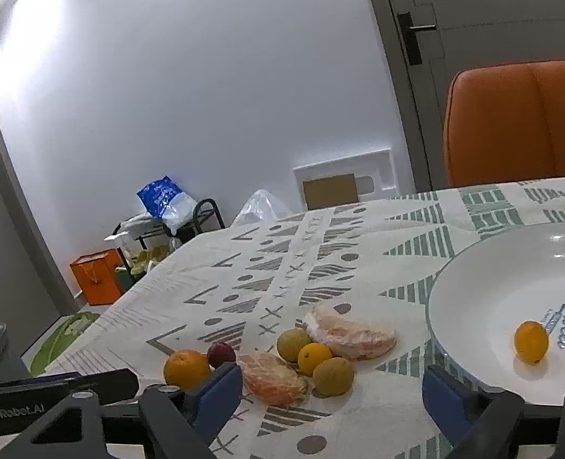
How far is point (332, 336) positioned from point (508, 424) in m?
0.223

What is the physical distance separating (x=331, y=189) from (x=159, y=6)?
4.290ft

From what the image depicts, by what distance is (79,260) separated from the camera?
8.278 ft

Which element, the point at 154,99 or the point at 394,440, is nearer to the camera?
the point at 394,440

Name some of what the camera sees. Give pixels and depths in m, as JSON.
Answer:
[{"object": "orange chair", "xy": [551, 122], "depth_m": 0.655}, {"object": "white plate", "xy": [480, 289], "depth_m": 0.272}, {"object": "small orange", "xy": [530, 342], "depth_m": 0.202}]

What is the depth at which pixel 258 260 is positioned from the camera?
504mm

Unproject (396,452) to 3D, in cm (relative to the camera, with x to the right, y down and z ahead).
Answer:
(6.1, 12.4, 19.1)

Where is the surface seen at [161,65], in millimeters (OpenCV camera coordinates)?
(-638, -854, 1885)

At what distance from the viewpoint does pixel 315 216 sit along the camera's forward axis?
589 millimetres

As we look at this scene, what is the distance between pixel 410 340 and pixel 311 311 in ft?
0.309

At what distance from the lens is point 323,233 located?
1.668 ft

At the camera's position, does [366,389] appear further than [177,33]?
No

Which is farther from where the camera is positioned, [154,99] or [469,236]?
[154,99]

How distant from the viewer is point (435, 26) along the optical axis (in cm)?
142.2

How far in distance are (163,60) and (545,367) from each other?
2.082 metres

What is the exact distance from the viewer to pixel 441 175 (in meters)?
1.677

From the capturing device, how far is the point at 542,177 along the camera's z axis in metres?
0.667

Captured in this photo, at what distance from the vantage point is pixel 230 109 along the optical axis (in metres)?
1.874
